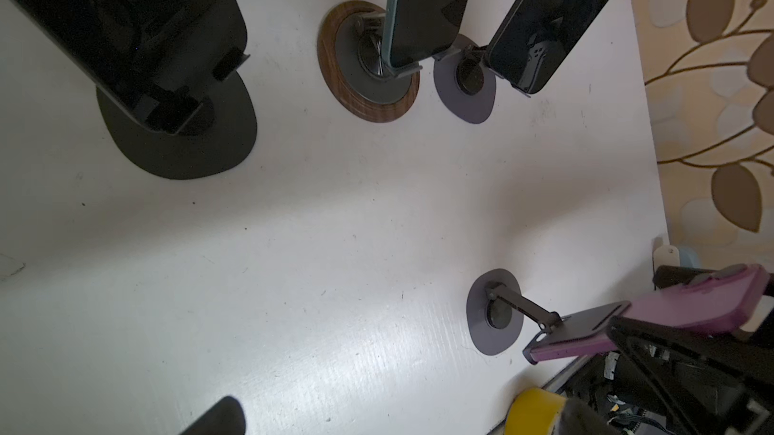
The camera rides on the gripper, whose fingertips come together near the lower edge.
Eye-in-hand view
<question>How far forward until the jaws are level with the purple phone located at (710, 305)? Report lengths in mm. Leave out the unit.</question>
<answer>86</answer>
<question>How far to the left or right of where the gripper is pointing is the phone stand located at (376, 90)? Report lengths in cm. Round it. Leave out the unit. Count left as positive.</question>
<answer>2</answer>
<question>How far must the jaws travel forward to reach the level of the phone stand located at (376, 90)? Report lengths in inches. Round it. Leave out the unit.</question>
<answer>9</answer>
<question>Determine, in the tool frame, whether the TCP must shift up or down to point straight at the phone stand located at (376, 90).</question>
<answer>up</answer>
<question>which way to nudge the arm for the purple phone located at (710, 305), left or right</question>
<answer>right</answer>
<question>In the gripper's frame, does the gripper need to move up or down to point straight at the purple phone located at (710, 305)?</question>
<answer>down</answer>
